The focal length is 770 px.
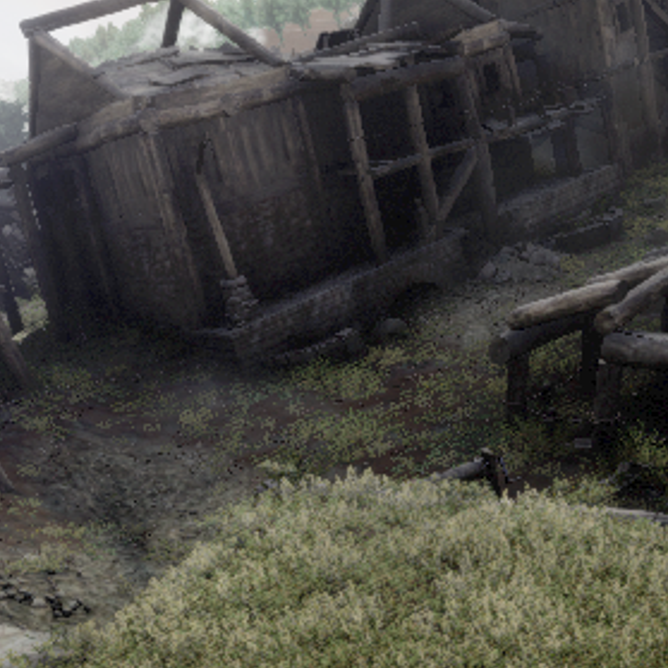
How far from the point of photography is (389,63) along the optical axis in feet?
71.3

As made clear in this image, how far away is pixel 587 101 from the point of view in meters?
29.3

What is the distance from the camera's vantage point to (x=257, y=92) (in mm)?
22952

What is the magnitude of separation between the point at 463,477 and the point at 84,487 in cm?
842

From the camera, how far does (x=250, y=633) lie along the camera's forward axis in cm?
546

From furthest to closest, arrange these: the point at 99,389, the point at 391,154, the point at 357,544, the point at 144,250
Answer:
1. the point at 391,154
2. the point at 144,250
3. the point at 99,389
4. the point at 357,544

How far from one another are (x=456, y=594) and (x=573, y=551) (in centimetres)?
95

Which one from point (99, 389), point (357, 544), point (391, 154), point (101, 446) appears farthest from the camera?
point (391, 154)

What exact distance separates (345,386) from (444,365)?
2715 mm

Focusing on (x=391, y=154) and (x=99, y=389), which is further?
(x=391, y=154)

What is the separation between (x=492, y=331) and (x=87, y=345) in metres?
12.1

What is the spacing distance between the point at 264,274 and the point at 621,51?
58.5 feet

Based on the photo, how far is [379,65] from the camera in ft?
71.6

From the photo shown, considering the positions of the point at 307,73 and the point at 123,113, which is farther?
the point at 307,73

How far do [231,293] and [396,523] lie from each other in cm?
1443

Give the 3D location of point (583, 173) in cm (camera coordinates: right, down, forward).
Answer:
(890, -548, 2883)

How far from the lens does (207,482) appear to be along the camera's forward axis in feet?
50.8

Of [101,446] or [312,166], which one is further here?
[312,166]

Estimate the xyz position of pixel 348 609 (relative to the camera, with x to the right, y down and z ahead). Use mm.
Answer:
(101, 1968, 5202)

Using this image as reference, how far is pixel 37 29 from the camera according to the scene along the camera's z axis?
23.8 m

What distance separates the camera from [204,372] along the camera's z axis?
68.4 feet

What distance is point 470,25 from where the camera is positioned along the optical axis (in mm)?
29442

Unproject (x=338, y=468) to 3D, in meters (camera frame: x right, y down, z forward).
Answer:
(0.09, 2.77, 15.27)
